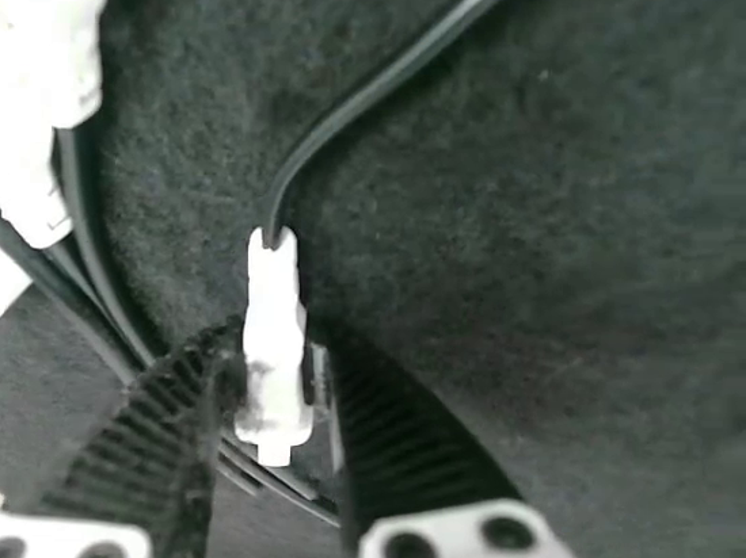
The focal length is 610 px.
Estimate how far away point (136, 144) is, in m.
0.102
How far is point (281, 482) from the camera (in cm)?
16.6
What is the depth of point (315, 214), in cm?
10.1
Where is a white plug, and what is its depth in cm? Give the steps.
Pixel: (273, 329)
Edge pixels: (243, 347), (304, 347)
Apparent size = 304 − 243 = 61 px
True size ≈ 1.1 cm
Distance = focal length × true size / apparent size = 610 × 1.1 / 61 = 11.0 cm
